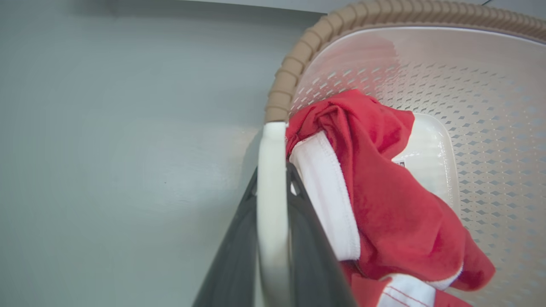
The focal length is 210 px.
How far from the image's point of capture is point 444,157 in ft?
0.84
